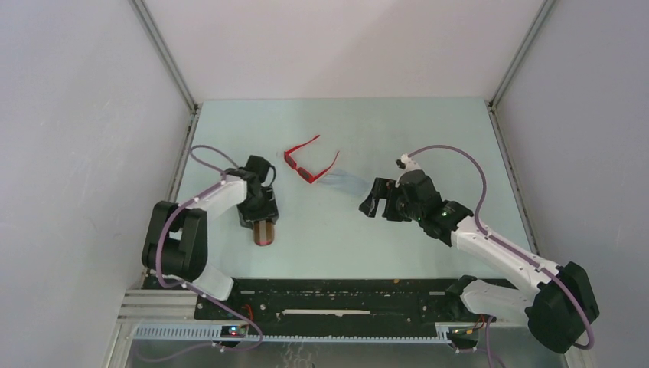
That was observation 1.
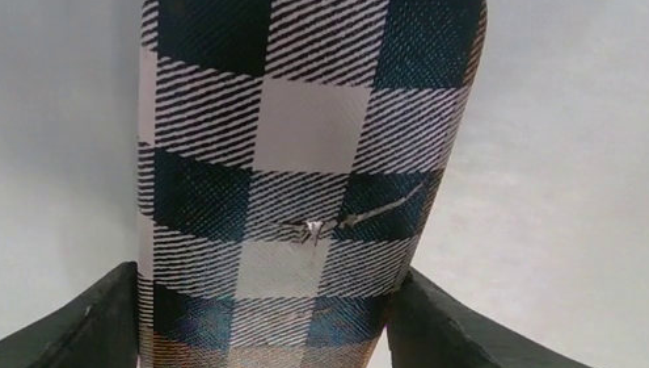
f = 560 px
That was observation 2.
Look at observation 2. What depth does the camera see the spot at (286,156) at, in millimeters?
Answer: 100 millimetres
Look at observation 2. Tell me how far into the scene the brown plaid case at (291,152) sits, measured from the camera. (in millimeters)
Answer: 100 millimetres
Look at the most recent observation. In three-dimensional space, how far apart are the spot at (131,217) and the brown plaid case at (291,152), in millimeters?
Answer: 73 millimetres
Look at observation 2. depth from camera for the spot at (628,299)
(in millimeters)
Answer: 188 millimetres
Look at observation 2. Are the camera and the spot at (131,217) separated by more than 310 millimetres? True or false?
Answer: false
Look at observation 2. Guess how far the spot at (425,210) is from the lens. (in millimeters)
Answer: 117 millimetres
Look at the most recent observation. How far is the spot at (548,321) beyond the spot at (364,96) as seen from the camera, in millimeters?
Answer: 96 millimetres
